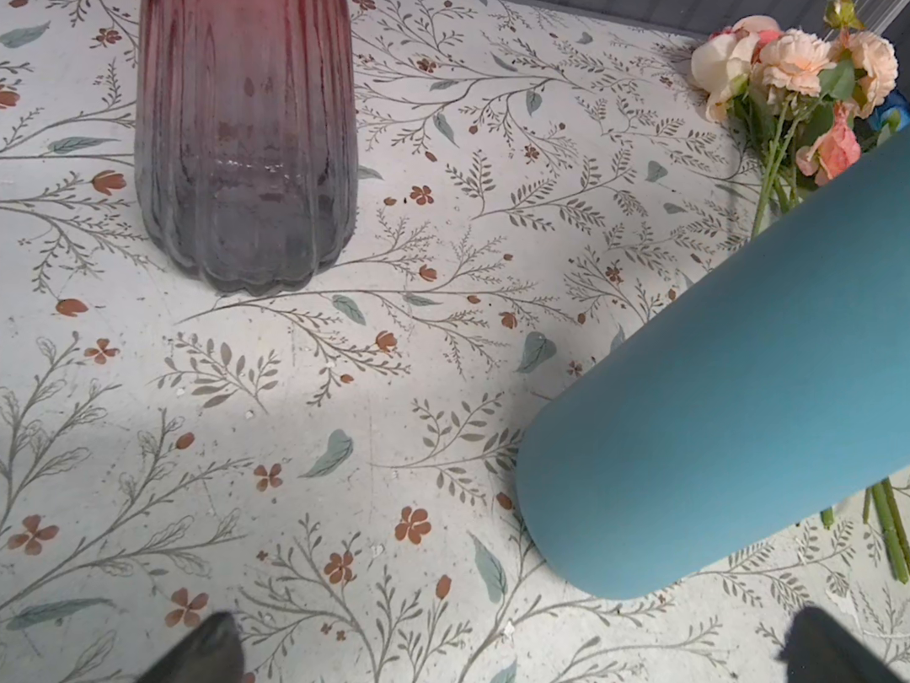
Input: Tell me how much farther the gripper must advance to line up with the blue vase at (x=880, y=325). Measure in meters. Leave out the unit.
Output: 0.067
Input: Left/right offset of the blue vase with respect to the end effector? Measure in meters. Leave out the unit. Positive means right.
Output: 0.095
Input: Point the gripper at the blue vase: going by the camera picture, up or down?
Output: up
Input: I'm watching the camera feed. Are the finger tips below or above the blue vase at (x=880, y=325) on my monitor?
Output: below
